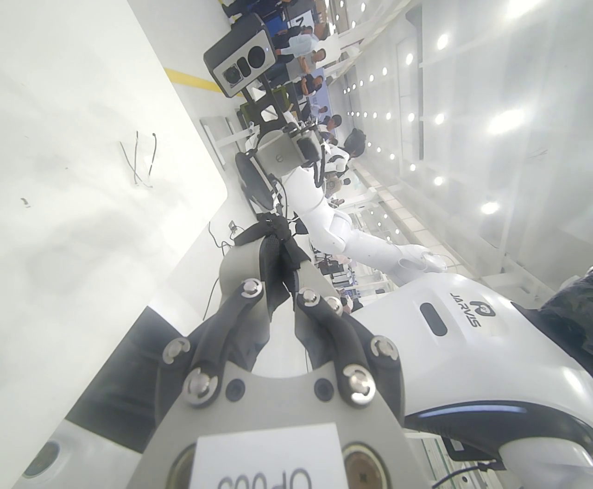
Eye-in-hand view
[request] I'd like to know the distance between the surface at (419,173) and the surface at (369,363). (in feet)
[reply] approximately 21.8 feet
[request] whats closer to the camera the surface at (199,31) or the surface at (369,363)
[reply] the surface at (369,363)
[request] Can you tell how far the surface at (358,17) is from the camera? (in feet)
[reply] approximately 17.5 feet
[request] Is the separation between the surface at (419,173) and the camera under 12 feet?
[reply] nope
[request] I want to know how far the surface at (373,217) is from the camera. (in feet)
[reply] approximately 20.3 feet
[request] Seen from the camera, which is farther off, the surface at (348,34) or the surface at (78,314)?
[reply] the surface at (348,34)
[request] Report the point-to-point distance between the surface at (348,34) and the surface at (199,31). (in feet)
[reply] approximately 15.7 feet
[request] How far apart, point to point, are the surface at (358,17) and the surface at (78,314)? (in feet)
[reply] approximately 26.5 feet
